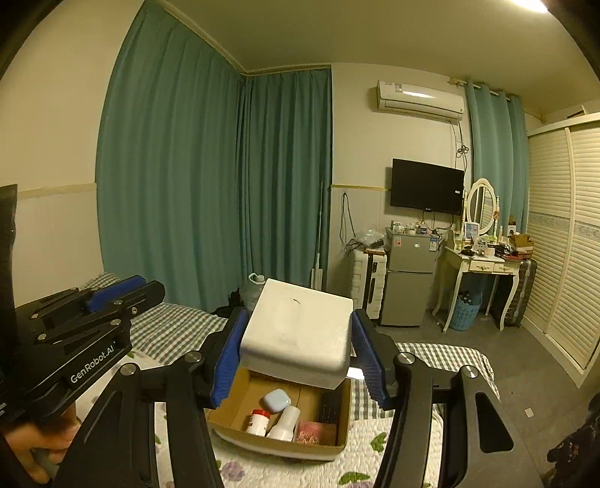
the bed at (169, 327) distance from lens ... 23 in
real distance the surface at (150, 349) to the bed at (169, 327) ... 5 in
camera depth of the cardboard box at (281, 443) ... 10 in
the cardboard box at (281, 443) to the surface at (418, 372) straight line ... 12 in
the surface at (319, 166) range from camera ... 82 in
